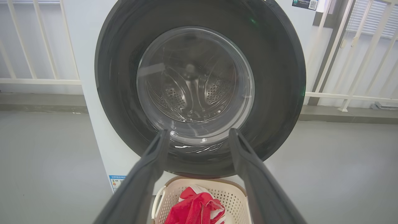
**Question:** Need depth of the low grey curb seen at x=40, y=104 from the camera.
(a) 1048 mm (b) 2997 mm (c) 1773 mm (d) 620 mm
**Answer:** (a) 1048 mm

**Question:** Need depth of the point at x=117, y=112 from the camera.
(a) 402 mm (b) 186 mm
**Answer:** (a) 402 mm

**Question:** Need depth of the point at x=133, y=107 from the camera.
(a) 100 mm (b) 422 mm (c) 205 mm (d) 48 mm
**Answer:** (b) 422 mm

**Question:** Need depth of the point at x=229, y=87 from the camera.
(a) 222 mm (b) 431 mm (c) 838 mm
**Answer:** (b) 431 mm

**Question:** Need depth of the point at x=162, y=211 from the camera.
(a) 454 mm (b) 265 mm
**Answer:** (a) 454 mm

**Question:** Need depth of the point at x=300, y=136 from the camera.
(a) 469 mm (b) 1091 mm (c) 308 mm (d) 716 mm
**Answer:** (b) 1091 mm

**Question:** Estimate the camera's range to the point at x=109, y=173.
(a) 828 mm (b) 530 mm
**Answer:** (b) 530 mm

**Question:** Distance of the point at x=310, y=120 from camera < 3000 mm?
(a) Yes (b) No
**Answer:** (a) Yes

